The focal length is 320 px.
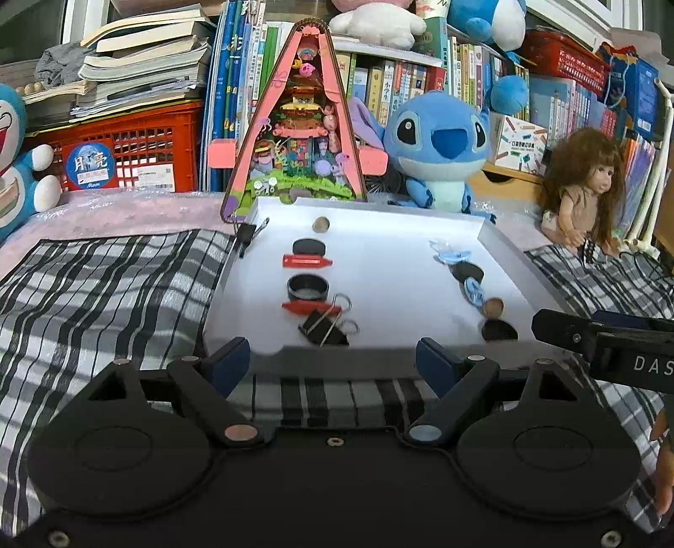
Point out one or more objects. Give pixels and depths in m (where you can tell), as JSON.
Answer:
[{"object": "binder clip", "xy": [324, 326], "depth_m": 0.217}, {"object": "crayon", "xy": [306, 261], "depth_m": 0.287}, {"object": "checked cloth", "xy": [105, 286], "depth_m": 0.227}, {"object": "ring cap", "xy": [308, 287]}, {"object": "doll", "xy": [583, 189], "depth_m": 0.421}, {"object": "shallow tray", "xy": [421, 219], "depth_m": 0.378}]

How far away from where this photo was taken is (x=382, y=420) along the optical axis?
6.65 inches

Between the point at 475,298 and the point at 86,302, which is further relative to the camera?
the point at 475,298

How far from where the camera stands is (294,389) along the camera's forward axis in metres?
0.181

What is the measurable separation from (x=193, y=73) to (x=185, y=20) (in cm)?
8.1

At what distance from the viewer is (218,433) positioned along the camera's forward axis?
0.057 m

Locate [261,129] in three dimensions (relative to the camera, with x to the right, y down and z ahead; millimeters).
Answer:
(-80, -148, 314)

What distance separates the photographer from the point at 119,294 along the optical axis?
0.219m

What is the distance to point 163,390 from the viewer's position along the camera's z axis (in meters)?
0.080

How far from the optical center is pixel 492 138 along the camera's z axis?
18.90 inches

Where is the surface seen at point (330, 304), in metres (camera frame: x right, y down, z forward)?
(-0.004, 0.030, 0.239)

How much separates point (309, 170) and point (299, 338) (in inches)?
8.72

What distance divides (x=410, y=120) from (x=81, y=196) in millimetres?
482

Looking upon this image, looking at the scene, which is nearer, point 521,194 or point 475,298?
point 475,298

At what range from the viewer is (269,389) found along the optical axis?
17.8 cm

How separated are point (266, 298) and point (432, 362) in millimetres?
162

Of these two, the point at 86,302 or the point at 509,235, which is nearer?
the point at 86,302

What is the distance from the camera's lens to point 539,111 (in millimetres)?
468
